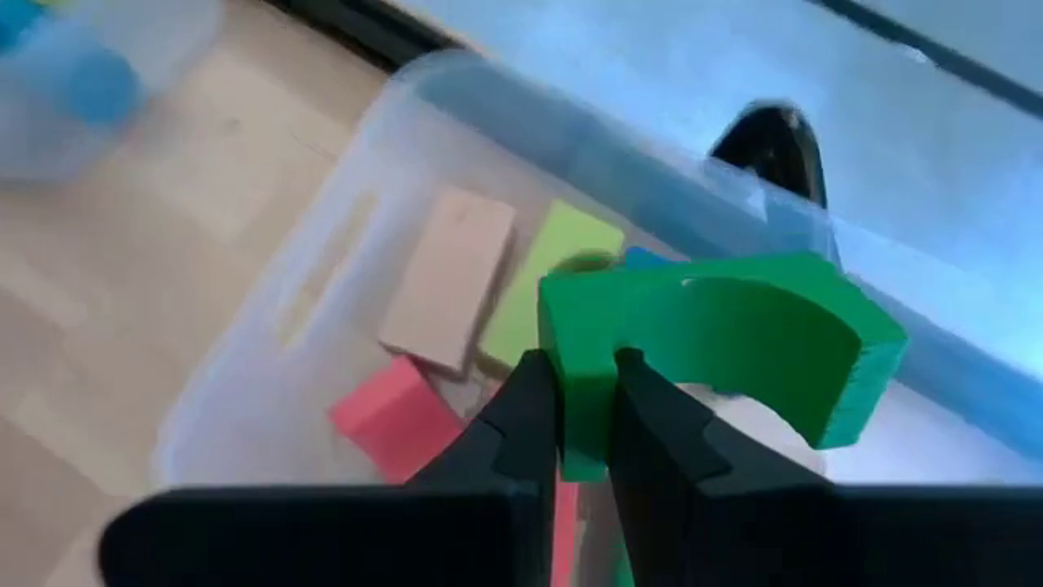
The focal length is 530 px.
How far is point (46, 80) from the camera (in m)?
0.186
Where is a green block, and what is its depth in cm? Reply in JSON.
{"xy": [758, 326], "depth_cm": 11.5}
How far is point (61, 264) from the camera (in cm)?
20.3
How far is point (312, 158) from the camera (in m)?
0.221
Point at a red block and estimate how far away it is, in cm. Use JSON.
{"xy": [393, 416], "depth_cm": 16.8}
